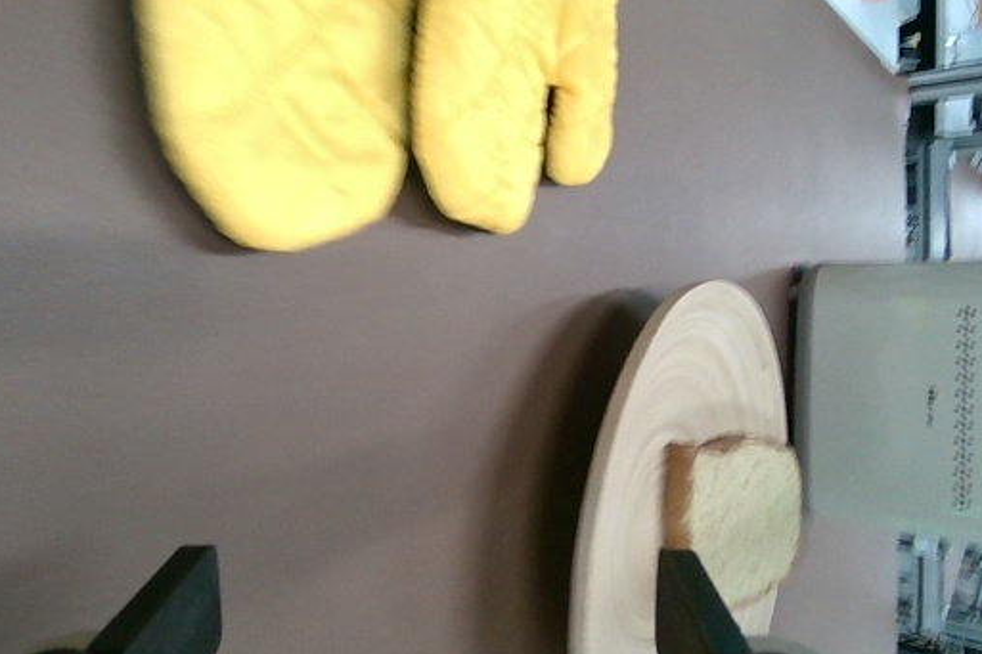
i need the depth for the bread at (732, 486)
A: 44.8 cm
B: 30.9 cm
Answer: A
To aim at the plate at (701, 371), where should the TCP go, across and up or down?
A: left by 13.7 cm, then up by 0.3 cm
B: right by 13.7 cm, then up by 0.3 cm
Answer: B
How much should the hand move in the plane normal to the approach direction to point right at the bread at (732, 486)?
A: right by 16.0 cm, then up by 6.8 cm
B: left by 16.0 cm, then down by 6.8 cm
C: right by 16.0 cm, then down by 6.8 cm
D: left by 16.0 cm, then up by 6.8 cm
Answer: C
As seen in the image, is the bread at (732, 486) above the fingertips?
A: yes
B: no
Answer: A
